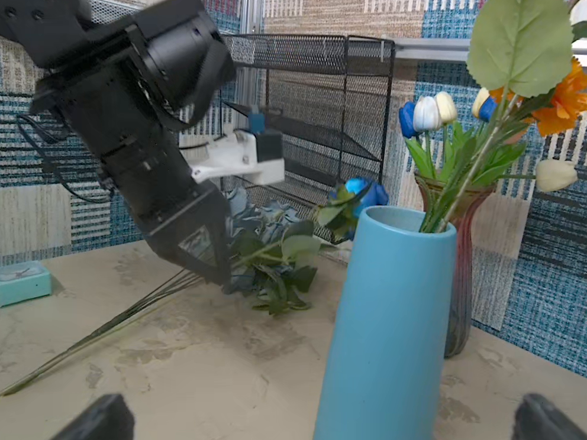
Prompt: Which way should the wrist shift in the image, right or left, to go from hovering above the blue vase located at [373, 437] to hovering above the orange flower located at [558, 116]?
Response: Right.

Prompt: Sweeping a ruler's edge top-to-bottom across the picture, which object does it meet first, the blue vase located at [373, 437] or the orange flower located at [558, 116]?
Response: The orange flower.

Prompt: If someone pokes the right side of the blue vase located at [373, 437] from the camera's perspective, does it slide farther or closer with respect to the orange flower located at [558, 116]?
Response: Farther.

